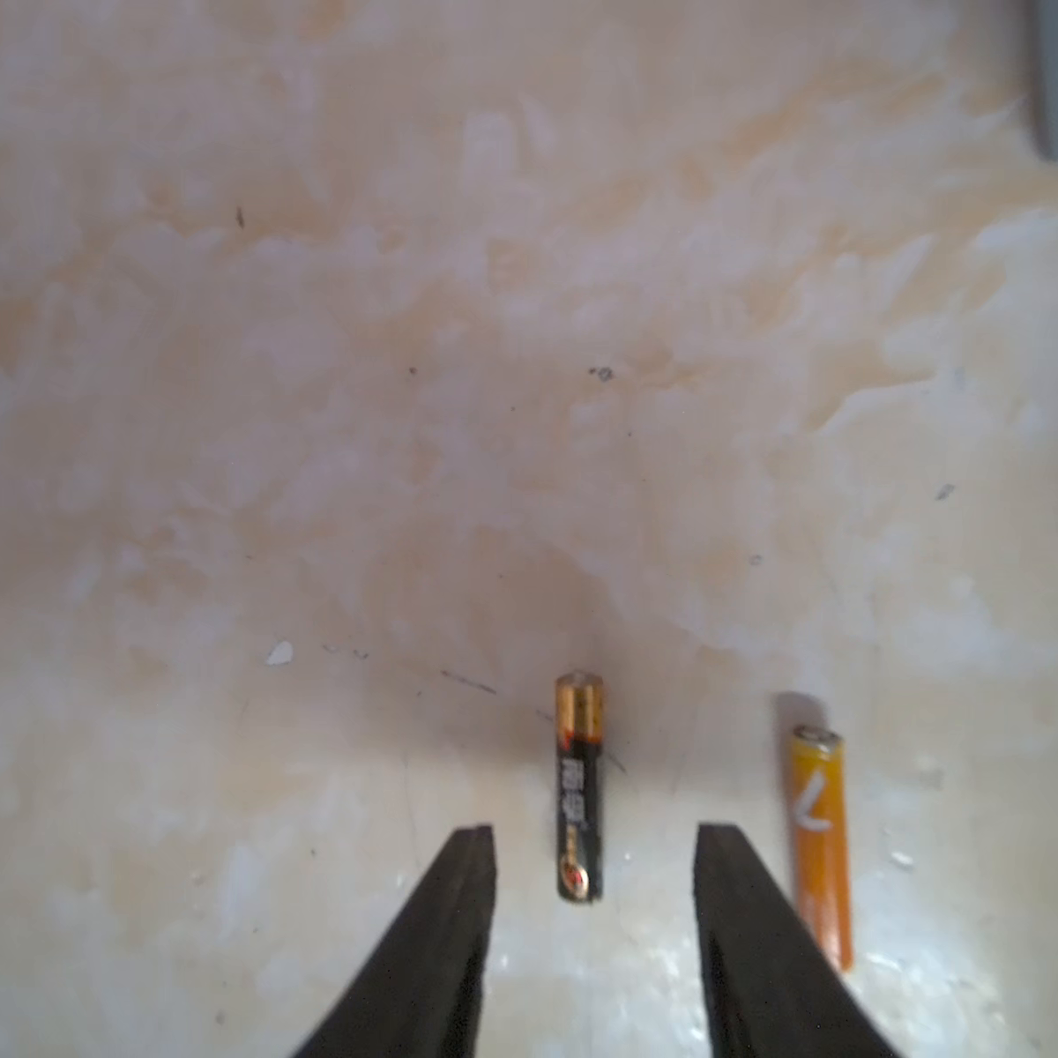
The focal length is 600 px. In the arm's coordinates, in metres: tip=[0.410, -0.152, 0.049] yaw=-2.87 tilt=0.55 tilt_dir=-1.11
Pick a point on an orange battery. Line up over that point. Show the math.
Orange battery: at (819, 747)
Where the gripper would land: (608, 787)
Offset right in the picture ≈ 0.043 m
Offset up in the picture ≈ 0.009 m
Picture right, in the arm's axes = (cos(yaw), sin(yaw)) = (cos(-2.87), sin(-2.87)) = (-0.963, -0.268)
Picture up, in the arm's axes = (-sin(yaw), cos(yaw)) = (0.268, -0.963)
Move = offset right * picture right + offset up * picture up = 0.043 * (-0.963, -0.268) + 0.009 * (0.268, -0.963) = (-0.039, -0.020) m
New position = tip + move = (0.410, -0.152) + (-0.039, -0.020) = (0.371, -0.172) m
Length of the move = sqrt((-0.039)^2 + (-0.020)^2) = 0.044 m
Lined up to begin with (within 0.02 m)? 0.044 >= 0.02, so no
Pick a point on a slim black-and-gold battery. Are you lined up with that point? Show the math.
Slim black-and-gold battery: at (577, 711)
Where the gripper would land: (608, 787)
Offset right in the picture ≈ -0.006 m
Offset up in the picture ≈ 0.014 m
Picture right, in the arm's axes = (cos(yaw), sin(yaw)) = (cos(-2.87), sin(-2.87)) = (-0.963, -0.268)
Picture up, in the arm's axes = (-sin(yaw), cos(yaw)) = (0.268, -0.963)
Move = offset right * picture right + offset up * picture up = -0.006 * (-0.963, -0.268) + 0.014 * (0.268, -0.963) = (0.010, -0.012) m
New position = tip + move = (0.410, -0.152) + (0.010, -0.012) = (0.420, -0.164) m
Length of the move = sqrt(0.010^2 + (-0.012)^2) = 0.016 m
Lined up (within 0.02 m)? 0.016 < 0.02, so yes
